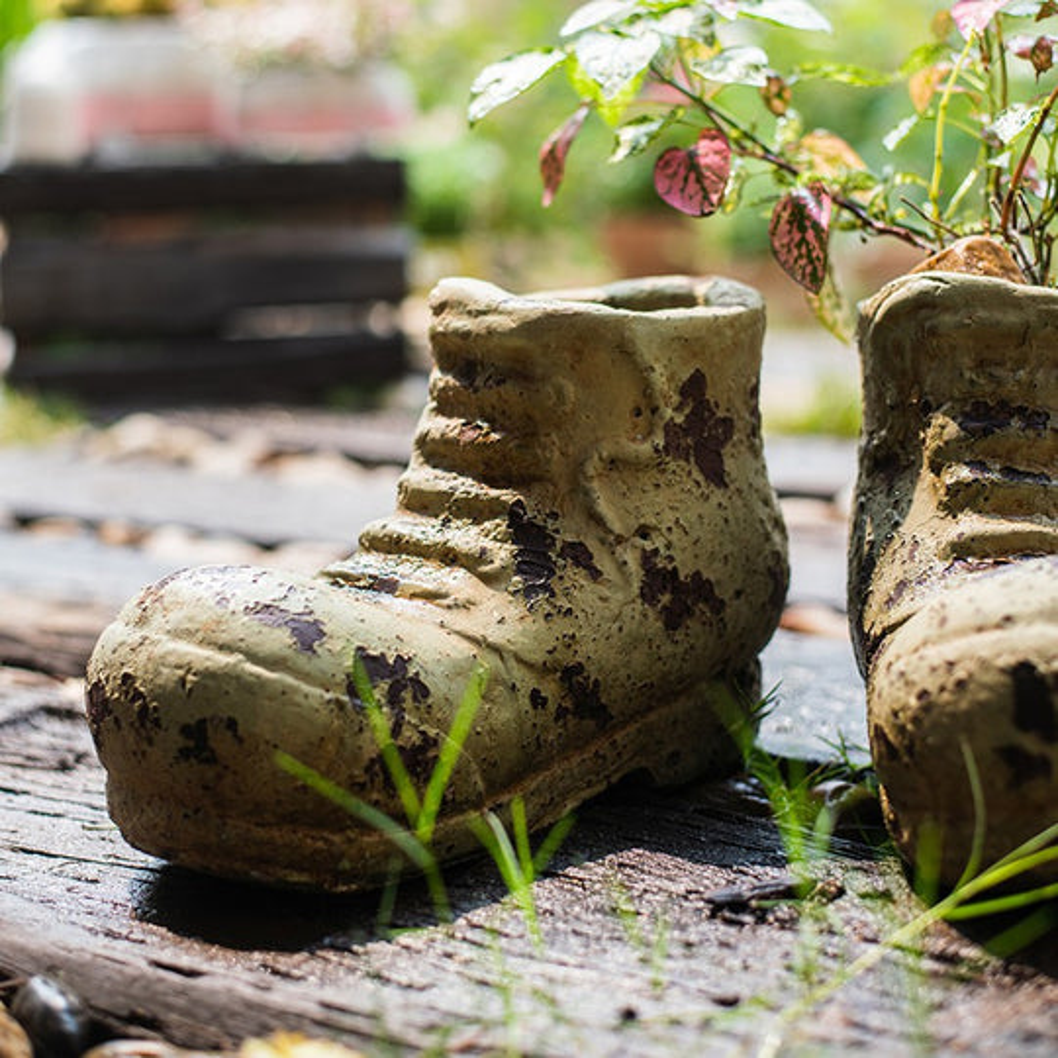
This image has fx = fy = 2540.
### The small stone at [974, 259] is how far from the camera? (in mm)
833 mm

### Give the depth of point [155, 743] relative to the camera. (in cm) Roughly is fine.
75 cm

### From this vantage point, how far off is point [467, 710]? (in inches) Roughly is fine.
31 in

